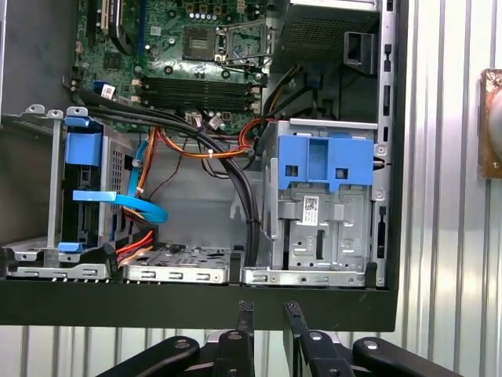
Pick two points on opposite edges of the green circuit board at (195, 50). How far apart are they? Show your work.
Actual size ~ 24.2 cm
Edges: (76, 50), (265, 50)
Apparent size = 265 - 76 = 189 px
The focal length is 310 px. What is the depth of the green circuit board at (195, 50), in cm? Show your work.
Distance from the camera = focal length * actual size / apparent size = 310 * 24.2 / 189 = 39.7 cm
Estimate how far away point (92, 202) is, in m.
0.265
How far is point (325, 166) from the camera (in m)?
0.262
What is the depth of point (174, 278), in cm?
25.1
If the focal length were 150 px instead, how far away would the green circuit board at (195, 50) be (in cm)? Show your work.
Distance from the camera = focal length * actual size / apparent size = 150 * 24.2 / 189 = 19.2 cm
